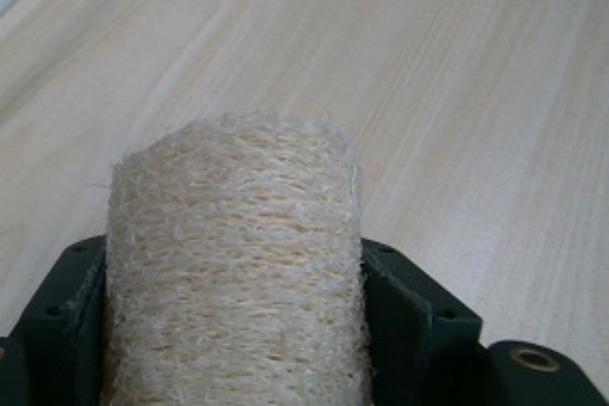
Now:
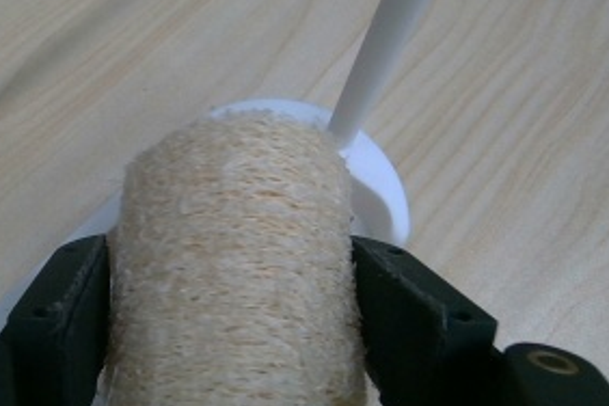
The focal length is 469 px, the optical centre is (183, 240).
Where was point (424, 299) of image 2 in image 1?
on the gripper
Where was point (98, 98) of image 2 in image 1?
out of view
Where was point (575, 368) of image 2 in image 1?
on the gripper
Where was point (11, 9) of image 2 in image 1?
out of view
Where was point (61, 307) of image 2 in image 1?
on the gripper
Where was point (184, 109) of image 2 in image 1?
out of view
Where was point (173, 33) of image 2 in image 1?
out of view
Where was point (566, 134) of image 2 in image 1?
out of view
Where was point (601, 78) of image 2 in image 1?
out of view
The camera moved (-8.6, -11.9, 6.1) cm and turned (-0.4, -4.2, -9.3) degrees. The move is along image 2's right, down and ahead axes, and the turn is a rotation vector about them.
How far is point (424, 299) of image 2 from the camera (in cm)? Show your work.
Match in image 1: it moves with the camera, so can't triangulate
Estimated depth ≈ 6.9 cm
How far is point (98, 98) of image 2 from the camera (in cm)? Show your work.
Match in image 1: out of view, so can't triangulate
Estimated depth ≈ 14.7 cm
